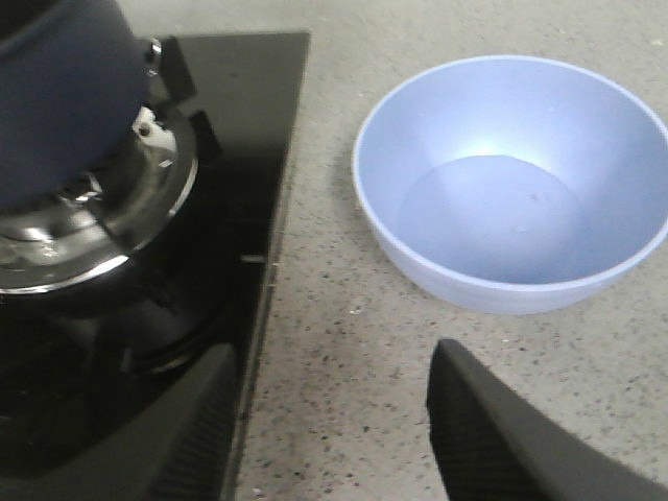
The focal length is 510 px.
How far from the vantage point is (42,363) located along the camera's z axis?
28.3 cm

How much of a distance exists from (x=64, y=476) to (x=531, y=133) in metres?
0.296

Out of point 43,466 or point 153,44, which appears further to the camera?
point 153,44

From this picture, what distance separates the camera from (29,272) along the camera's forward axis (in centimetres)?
30.9

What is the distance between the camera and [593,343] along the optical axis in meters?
0.264

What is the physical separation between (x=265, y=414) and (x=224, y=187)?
155 millimetres

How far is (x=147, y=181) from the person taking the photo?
344 mm

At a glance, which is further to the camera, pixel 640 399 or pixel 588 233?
pixel 588 233

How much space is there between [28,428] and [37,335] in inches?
2.13

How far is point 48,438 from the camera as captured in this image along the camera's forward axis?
0.844 ft

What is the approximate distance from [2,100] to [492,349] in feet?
0.844

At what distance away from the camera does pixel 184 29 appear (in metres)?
0.469

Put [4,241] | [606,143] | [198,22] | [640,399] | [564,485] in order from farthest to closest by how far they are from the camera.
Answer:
1. [198,22]
2. [4,241]
3. [606,143]
4. [640,399]
5. [564,485]

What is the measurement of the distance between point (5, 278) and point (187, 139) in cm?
14.2

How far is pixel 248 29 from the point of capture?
1.501 ft

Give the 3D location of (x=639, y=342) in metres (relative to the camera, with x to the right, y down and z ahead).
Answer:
(0.153, 0.052, 0.262)

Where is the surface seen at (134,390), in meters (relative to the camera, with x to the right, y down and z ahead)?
(-0.106, 0.079, 0.269)

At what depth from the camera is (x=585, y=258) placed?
0.878 feet

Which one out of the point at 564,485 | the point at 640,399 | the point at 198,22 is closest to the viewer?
the point at 564,485

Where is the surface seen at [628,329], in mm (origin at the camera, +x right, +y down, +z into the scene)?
(150, 46, 266)

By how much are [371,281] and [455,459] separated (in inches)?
7.92

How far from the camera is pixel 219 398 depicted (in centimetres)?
9.7

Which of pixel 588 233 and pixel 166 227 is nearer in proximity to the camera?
pixel 588 233
